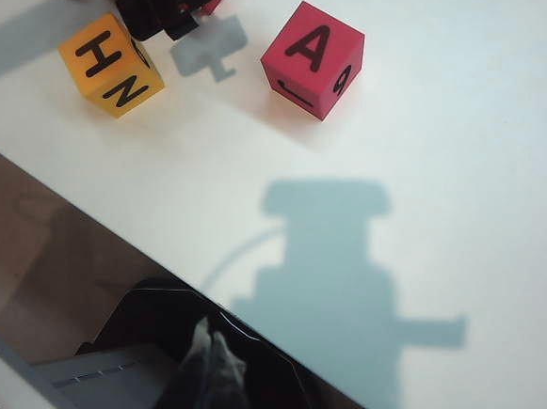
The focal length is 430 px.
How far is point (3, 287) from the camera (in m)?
1.216
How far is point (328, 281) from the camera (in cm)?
30.5
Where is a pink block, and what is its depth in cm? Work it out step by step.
Pixel: (313, 60)
Edge pixels: (287, 97), (340, 22)
Apparent size = √((340 − 287)² + (97 − 22)²) = 92 px
Real size ≈ 6.4 cm
Distance = focal length × real size ÷ apparent size = 430 × 6.4 ÷ 92 = 29.9 cm
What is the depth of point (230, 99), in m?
0.346
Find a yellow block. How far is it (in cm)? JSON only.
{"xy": [115, 74], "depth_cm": 31.3}
